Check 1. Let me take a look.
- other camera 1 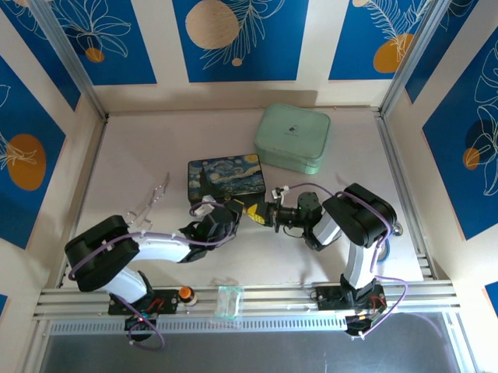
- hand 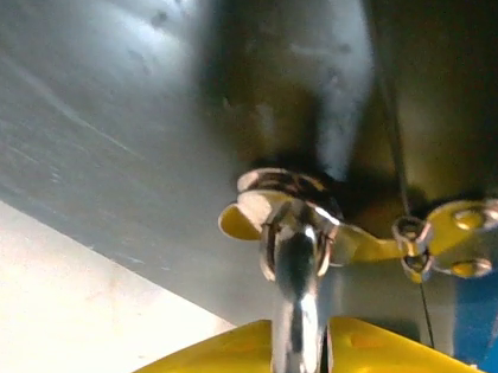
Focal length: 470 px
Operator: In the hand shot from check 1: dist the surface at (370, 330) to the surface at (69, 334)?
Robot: Approximately 4.2 in.
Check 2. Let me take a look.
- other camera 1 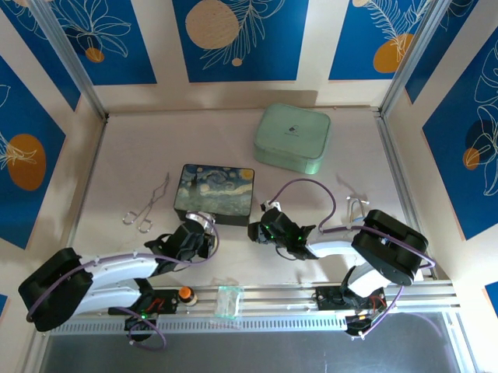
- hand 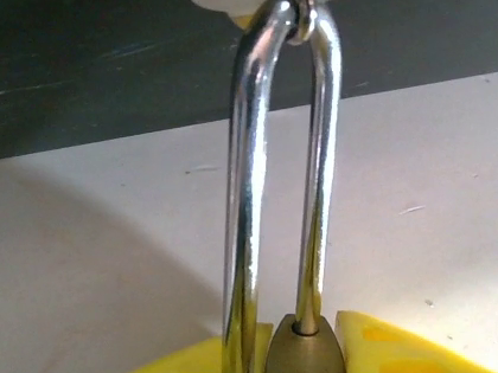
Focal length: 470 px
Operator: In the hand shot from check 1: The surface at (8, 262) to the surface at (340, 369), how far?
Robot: About 3.8 in.
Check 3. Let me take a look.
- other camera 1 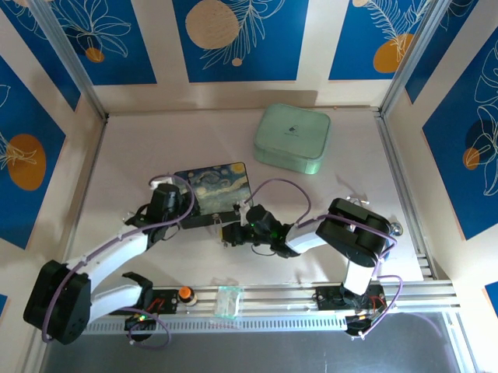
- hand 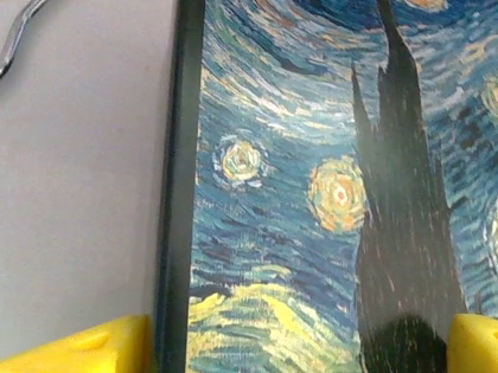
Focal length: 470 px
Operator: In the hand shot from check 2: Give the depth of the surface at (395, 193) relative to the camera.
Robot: I'd say 4.4 in.
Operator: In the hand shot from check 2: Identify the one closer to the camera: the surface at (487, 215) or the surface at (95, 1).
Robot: Pretty sure it's the surface at (95, 1).
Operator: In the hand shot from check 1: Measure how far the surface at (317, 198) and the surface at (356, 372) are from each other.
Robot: Looks like 1.0 in.
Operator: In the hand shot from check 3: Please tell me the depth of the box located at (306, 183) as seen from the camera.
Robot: It's roughly 3.5 in from the lens.
